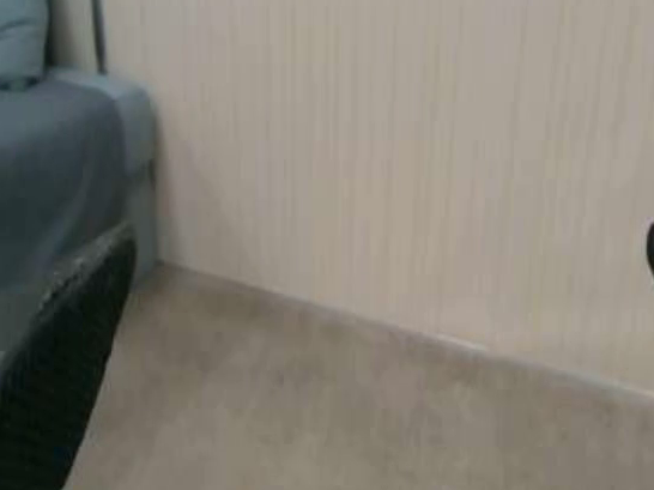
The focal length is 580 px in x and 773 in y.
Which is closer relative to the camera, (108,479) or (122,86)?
(108,479)

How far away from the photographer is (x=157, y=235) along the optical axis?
1.165 m

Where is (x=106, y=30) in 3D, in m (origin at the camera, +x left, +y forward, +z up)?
(0.407, 1.074, 0.296)

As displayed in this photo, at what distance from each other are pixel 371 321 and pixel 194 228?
0.369 meters

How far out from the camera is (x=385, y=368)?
0.924 meters

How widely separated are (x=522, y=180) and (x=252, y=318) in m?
0.485

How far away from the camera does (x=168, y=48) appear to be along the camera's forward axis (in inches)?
40.58

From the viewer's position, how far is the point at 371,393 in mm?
877

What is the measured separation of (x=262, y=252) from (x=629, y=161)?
61.6 cm

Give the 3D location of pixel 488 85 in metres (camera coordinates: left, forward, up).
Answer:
(-0.231, 0.829, 0.172)

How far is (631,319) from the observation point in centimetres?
84.5

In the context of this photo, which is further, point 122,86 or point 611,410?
point 122,86

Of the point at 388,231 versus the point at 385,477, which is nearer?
the point at 385,477

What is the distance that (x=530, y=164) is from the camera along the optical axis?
83.9cm

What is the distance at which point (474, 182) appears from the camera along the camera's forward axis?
88.0 centimetres

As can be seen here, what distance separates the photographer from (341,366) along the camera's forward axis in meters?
0.928

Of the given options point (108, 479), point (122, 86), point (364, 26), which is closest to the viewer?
point (108, 479)

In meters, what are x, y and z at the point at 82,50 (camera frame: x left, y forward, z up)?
(0.464, 1.108, 0.276)

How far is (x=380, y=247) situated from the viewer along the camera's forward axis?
3.214 ft

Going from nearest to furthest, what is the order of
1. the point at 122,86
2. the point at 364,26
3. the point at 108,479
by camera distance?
the point at 108,479
the point at 364,26
the point at 122,86

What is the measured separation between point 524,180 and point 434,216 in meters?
0.146

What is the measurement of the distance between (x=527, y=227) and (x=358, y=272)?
29.0 centimetres

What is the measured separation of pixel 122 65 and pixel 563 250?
805mm
